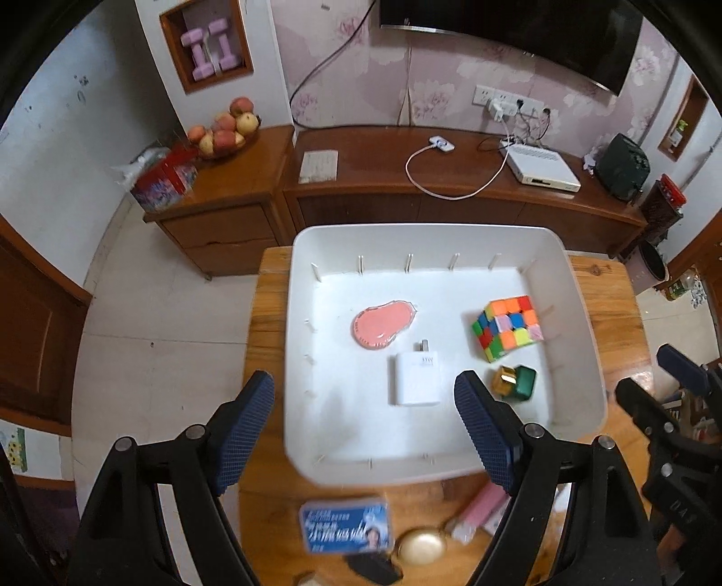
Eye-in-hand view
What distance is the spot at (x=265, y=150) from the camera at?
Roughly 776 mm.

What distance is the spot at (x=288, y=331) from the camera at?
Roughly 231 mm.

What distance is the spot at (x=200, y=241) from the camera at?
Roughly 866 mm.

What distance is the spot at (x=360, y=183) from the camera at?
Roughly 833 mm.

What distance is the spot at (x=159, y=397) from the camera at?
Roughly 904 mm.

